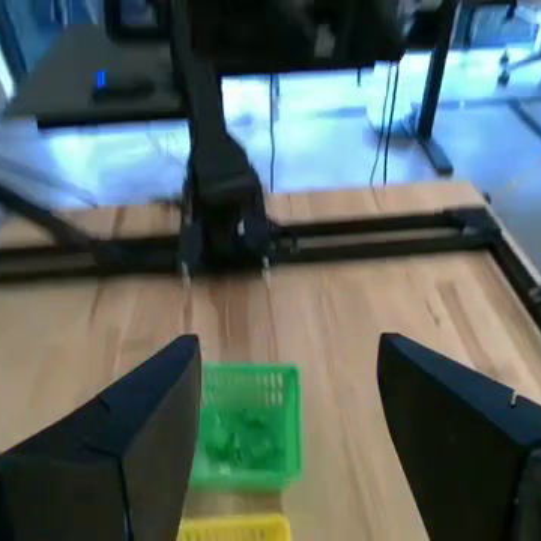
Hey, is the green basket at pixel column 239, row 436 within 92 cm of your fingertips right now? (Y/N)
Y.

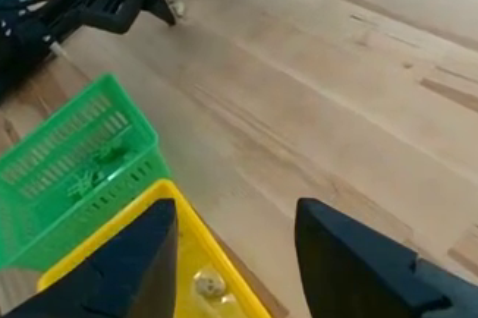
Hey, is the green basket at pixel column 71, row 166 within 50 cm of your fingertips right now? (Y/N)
Y.

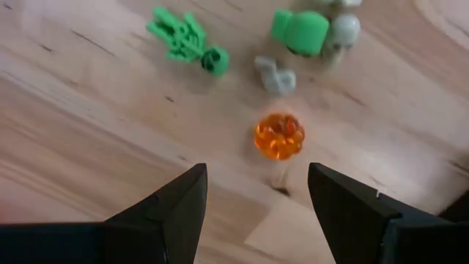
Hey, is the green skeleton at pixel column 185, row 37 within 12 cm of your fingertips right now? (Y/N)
Y.

